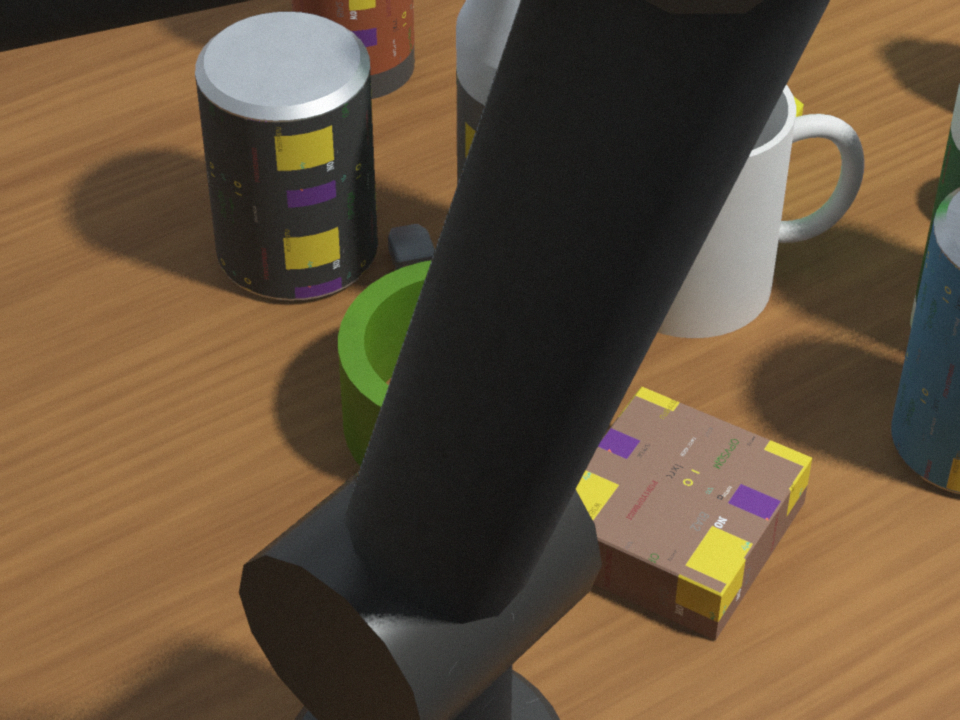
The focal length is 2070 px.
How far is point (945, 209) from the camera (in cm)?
78.9
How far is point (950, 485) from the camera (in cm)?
84.1
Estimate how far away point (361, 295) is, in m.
0.861
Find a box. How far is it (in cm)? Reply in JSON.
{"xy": [688, 509], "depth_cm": 80.4}
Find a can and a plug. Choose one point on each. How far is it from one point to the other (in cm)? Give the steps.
Can: pixel (289, 154), depth ~ 86.3 cm
Plug: pixel (410, 245), depth ~ 94.0 cm
Gap in the image plane ~ 5.9 cm
Depth gap = 94.0 - 86.3 = 7.7 cm
Distance = sqrt(gap in the image plane**2 + depth gap**2) = sqrt(5.9**2 + 7.7**2) = 9.7 cm
